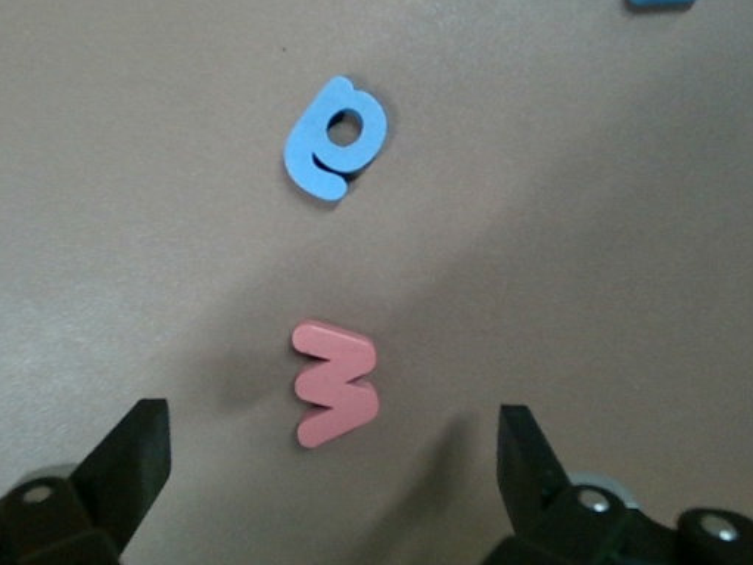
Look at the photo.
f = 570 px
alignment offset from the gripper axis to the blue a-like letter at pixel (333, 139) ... left: 1 mm and up: 84 mm
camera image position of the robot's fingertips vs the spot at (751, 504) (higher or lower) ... higher
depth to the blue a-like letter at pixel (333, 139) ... 171 mm
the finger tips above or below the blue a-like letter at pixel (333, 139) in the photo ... below
